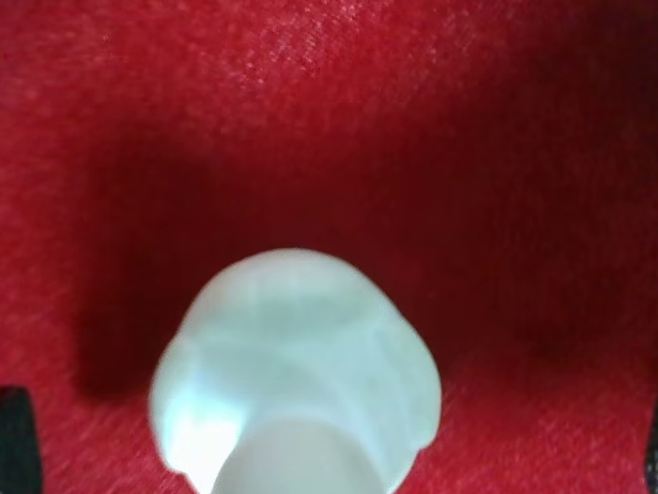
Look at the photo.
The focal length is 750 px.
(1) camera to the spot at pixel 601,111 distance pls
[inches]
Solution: 4.9 inches.
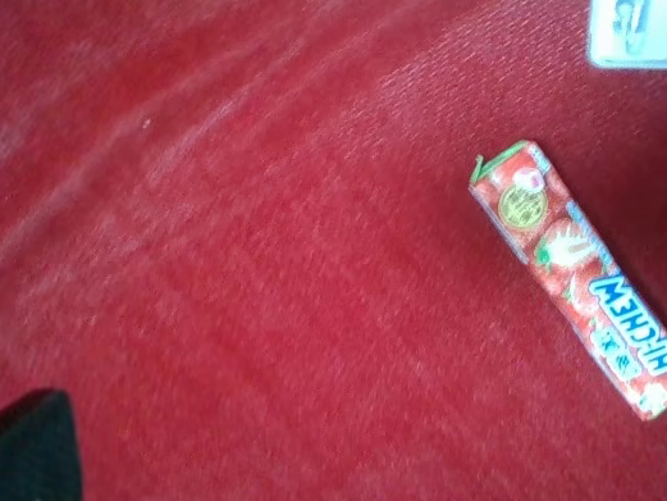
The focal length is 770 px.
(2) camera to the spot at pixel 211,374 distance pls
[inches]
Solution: 13.1 inches.
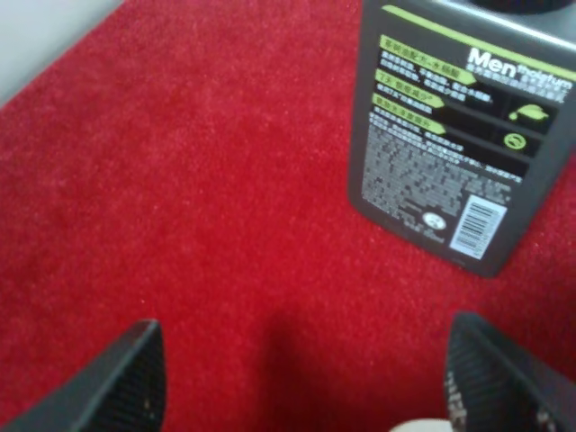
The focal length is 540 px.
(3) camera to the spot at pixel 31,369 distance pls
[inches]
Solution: 7.3 inches.
